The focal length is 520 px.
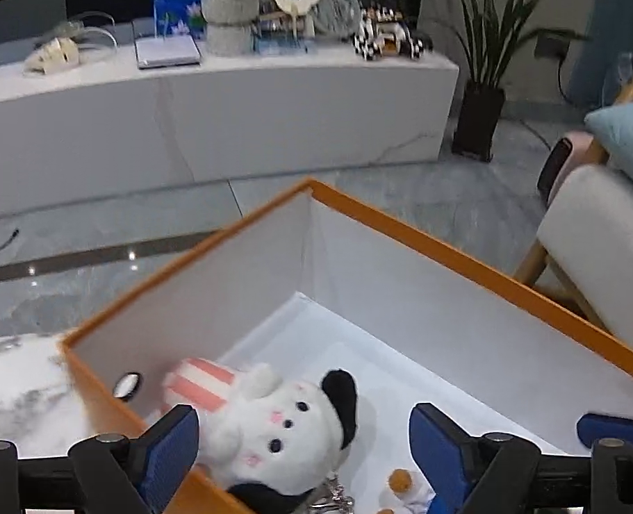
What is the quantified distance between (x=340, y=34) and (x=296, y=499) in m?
1.271

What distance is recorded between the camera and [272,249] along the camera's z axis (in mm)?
371

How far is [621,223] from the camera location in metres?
0.637

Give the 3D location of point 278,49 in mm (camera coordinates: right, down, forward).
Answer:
(-90, -515, 1209)

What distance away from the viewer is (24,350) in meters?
0.362

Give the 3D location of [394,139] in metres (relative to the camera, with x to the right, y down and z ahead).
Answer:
(0.215, -0.325, 1.399)

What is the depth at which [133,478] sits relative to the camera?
3.70 inches

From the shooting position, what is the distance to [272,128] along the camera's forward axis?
4.099 feet

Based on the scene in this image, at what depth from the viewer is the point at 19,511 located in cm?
6.4

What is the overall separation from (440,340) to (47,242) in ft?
3.244

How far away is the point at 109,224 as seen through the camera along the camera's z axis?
1124 mm

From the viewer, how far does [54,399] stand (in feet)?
1.095

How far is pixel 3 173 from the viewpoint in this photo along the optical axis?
104.9 cm

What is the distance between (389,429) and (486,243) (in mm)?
957

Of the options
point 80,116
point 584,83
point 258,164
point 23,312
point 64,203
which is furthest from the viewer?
point 584,83

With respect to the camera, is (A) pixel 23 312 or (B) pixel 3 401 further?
(A) pixel 23 312

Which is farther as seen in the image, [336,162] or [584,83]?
[584,83]

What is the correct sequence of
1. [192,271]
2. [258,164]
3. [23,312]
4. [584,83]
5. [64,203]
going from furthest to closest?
[584,83], [258,164], [64,203], [23,312], [192,271]

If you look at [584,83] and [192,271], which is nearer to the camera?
[192,271]

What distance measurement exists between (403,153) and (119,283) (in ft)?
2.801

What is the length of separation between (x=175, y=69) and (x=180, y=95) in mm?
62

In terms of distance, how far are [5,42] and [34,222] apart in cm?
52.0

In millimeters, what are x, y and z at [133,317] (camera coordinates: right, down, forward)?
(-100, 32, 268)
